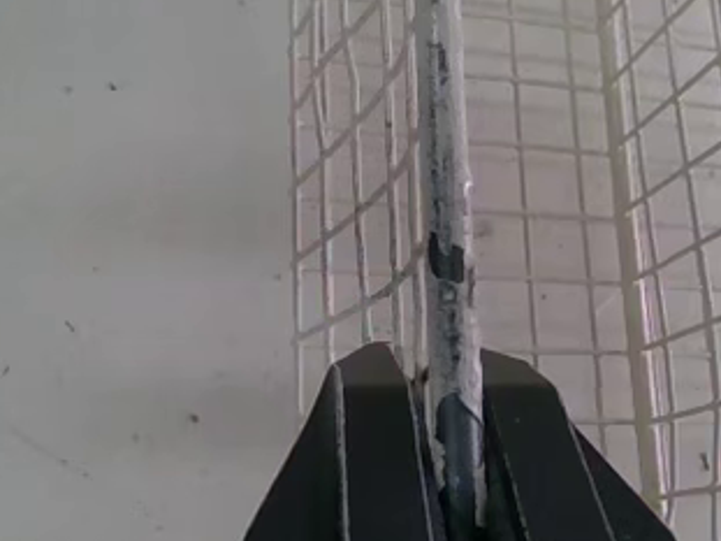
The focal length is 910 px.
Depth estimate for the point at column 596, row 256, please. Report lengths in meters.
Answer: 0.192 m
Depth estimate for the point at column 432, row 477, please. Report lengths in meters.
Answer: 0.070 m
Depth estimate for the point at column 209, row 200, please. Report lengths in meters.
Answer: 0.177 m
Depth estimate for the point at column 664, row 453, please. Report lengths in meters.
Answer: 0.180 m
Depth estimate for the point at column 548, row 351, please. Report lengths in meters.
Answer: 0.182 m
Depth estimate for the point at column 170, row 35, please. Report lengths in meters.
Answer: 0.185 m
